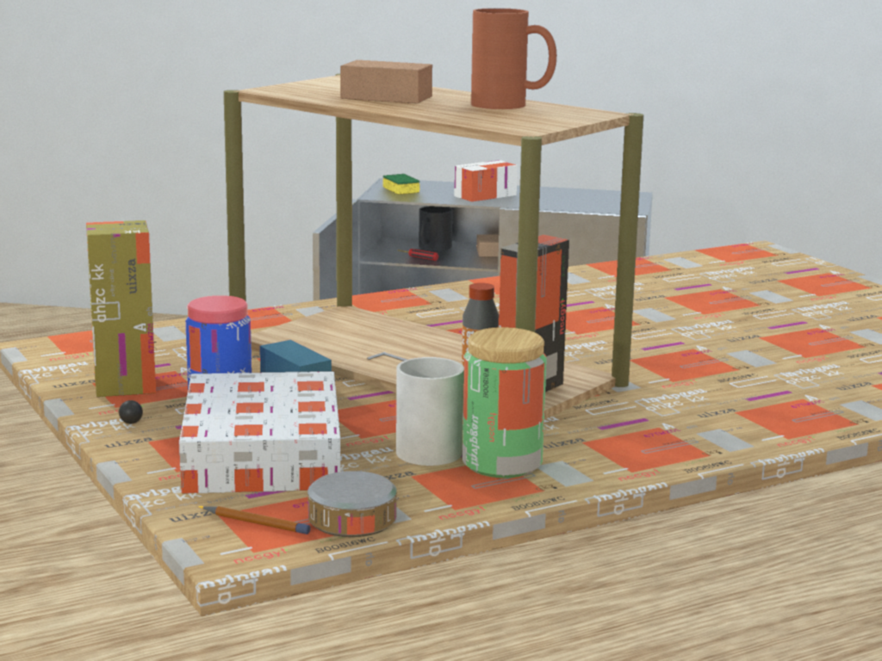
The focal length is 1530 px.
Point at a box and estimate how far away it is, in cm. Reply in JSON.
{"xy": [258, 432], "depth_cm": 153.6}
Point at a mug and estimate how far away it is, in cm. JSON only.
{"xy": [505, 58], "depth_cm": 175.9}
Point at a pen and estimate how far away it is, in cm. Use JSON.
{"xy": [258, 519], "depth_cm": 145.5}
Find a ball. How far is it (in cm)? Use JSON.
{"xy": [130, 411], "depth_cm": 169.1}
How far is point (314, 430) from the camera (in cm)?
154.3
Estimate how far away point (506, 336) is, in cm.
157.6
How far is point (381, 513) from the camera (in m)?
1.436
